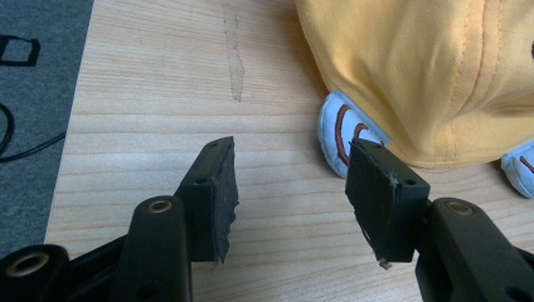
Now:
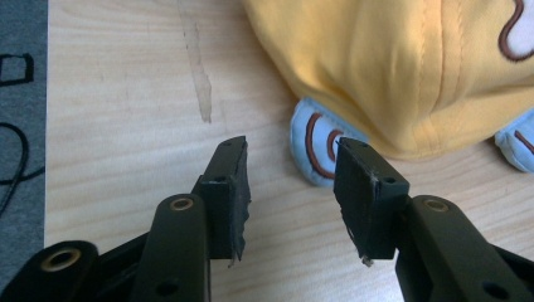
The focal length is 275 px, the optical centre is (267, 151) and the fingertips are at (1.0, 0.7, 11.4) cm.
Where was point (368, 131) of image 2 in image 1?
[390, 131]
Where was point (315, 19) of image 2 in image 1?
[361, 15]
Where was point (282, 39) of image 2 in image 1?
[327, 30]
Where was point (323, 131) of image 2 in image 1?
[351, 121]
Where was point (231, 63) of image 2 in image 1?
[265, 54]
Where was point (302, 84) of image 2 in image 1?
[337, 76]
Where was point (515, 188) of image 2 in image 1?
[518, 211]
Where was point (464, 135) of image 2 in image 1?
[476, 150]
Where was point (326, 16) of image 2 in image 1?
[372, 15]
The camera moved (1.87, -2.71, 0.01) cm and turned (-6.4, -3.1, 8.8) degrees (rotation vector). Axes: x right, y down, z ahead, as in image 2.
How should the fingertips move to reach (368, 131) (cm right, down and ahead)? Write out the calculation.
Match in image 1: (390, 131)
Lens distortion: small
With the camera's turn undone = (390, 131) rotated by (6.4, 3.1, -8.8) degrees = (404, 78)
Parallax in y = 78 − 131 = -53 px
Pixels from centre = 78 − 151 = -73 px
Depth = (focal length × move down − pixels from centre × move ahead) / parallax = (275 × (-2.71) − (-73) × 0.01) / (-53) = (-745.25 − (-0.73)) / (-53) = -744.52 / (-53) = 14.0 cm
Right of the camera = (x − centre x) × depth / focal length = (368 − 267) × 14.0 / 275 = 5.1 cm
Down from the camera = (y − centre y) × depth / focal length = (131 − 151) × 14.0 / 275 = -1.0 cm
Offset = (right, down, depth) − fingertips = (5.1, -1.0, 14.0) − (1.0, 0.7, 11.4) = (4.1, -1.7, 2.6) cm
Between the fingers? no
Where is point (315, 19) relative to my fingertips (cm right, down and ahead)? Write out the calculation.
Match in image 1: (361, 15)
Lens distortion: small
With the camera's turn undone = (361, 15) rotated by (6.4, 3.1, -8.8) degrees = (359, -44)
Parallax in y = -44 − 19 = -63 px
Pixels from centre = -44 − 151 = -195 px
Depth = (focal length × move down − pixels from centre × move ahead) / parallax = (275 × (-2.71) − (-195) × 0.01) / (-63) = (-745.25 − (-1.95)) / (-63) = -743.3 / (-63) = 11.8 cm
Right of the camera = (x − centre x) × depth / focal length = (315 − 267) × 11.8 / 275 = 2.1 cm
Down from the camera = (y − centre y) × depth / focal length = (19 − 151) × 11.8 / 275 = -5.7 cm
Offset = (right, down, depth) − fingertips = (2.1, -5.7, 11.8) − (1.0, 0.7, 11.4) = (1.1, -6.4, 0.4) cm
Between the fingers? no
